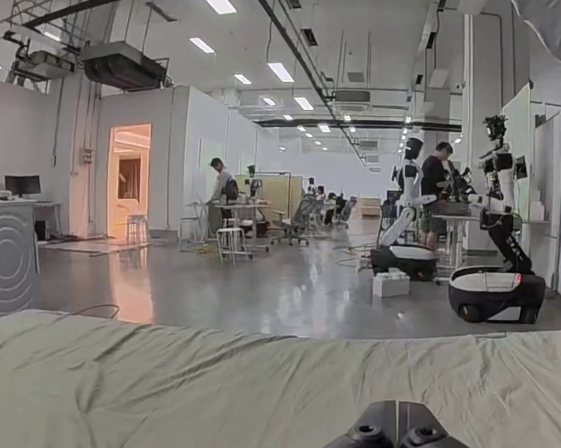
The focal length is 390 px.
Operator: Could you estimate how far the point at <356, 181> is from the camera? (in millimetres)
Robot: 6983 millimetres
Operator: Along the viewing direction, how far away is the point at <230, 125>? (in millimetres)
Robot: 7854 millimetres
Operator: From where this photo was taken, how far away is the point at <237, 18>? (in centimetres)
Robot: 669.4 centimetres
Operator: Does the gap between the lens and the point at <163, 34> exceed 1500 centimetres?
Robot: no
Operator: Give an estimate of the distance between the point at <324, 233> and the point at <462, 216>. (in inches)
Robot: 131.1 inches
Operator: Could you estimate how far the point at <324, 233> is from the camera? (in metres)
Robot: 6.854 metres
